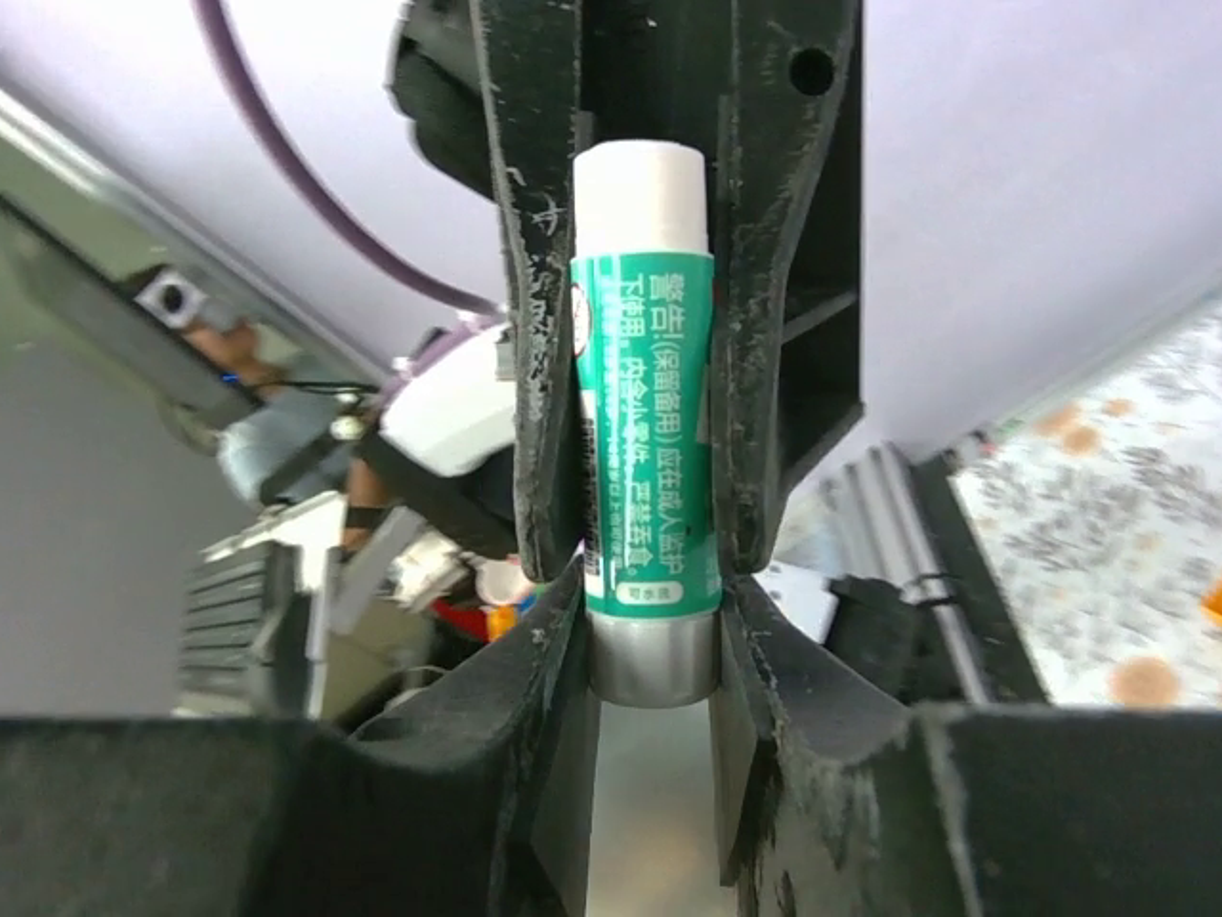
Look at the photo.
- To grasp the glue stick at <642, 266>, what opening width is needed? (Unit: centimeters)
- Around 1.6 cm across.
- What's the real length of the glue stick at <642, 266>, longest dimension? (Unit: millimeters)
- Probably 75 mm.
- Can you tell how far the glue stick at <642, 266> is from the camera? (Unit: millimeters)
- Estimated at 105 mm.
